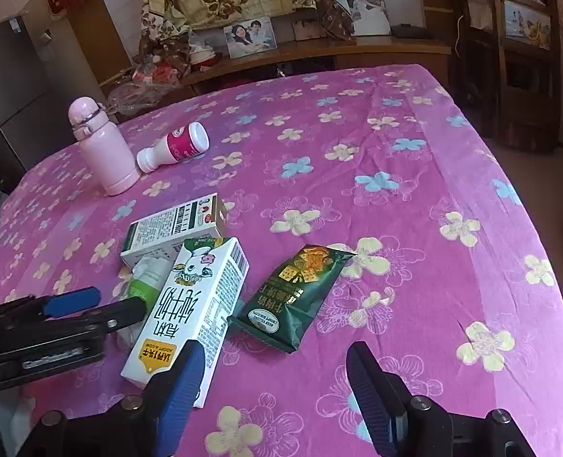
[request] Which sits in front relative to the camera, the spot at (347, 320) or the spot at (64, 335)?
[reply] The spot at (64, 335)
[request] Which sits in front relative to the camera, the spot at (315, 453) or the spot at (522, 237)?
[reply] The spot at (315, 453)
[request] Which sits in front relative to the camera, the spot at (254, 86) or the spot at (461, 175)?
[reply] The spot at (461, 175)
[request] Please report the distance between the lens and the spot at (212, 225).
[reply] 0.245 m
